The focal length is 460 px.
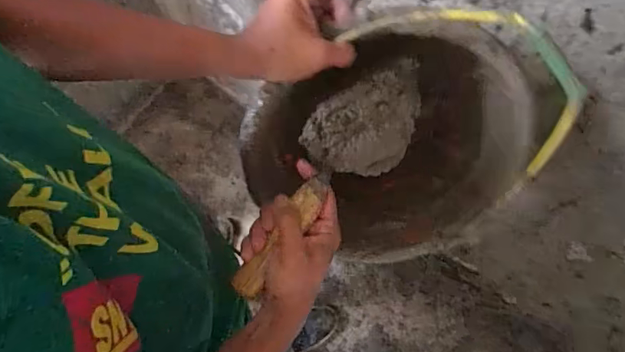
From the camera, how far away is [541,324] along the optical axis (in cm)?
123.9

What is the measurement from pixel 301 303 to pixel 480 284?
100.7 centimetres

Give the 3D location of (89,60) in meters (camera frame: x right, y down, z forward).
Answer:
(-0.185, -0.096, 0.389)

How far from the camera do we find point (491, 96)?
489mm

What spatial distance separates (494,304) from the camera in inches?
50.07

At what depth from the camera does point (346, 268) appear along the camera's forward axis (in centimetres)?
134.9

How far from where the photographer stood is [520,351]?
4.132 ft

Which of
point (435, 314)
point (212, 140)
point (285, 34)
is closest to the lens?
point (285, 34)

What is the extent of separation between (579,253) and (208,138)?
1.073 meters

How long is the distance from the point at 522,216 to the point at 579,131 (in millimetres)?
293

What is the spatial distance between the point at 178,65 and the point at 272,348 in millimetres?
262

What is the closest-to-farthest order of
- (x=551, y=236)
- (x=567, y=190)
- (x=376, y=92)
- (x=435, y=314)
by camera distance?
(x=376, y=92), (x=567, y=190), (x=551, y=236), (x=435, y=314)

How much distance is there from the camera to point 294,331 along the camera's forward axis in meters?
0.418

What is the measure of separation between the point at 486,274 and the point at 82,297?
119.1cm

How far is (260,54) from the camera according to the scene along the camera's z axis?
0.389 m

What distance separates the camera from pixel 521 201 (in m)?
0.777

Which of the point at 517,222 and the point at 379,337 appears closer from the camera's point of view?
the point at 517,222

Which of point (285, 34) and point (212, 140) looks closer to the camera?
point (285, 34)

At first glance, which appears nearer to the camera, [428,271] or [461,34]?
[461,34]

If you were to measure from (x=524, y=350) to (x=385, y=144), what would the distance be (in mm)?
1088

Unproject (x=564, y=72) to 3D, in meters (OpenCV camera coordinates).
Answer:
(0.205, -0.084, 0.376)

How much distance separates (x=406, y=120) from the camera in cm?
44.6

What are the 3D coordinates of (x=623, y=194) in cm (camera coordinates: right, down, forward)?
(41.0, 2.4, 60.5)
